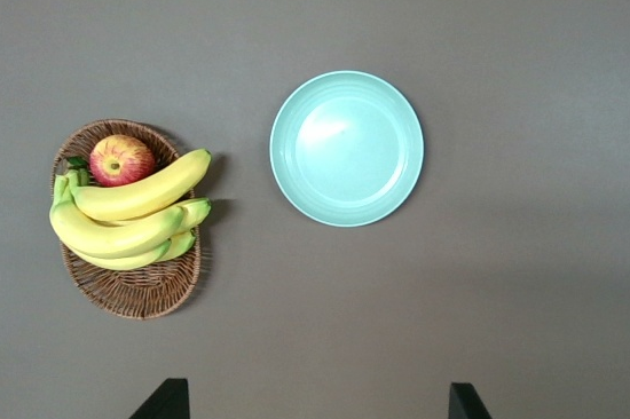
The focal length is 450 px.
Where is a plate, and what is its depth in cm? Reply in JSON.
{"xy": [347, 132], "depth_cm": 58.6}
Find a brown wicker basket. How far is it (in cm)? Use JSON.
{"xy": [146, 292], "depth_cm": 64.8}
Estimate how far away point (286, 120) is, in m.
0.579
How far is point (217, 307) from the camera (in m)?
0.656
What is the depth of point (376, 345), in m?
0.646
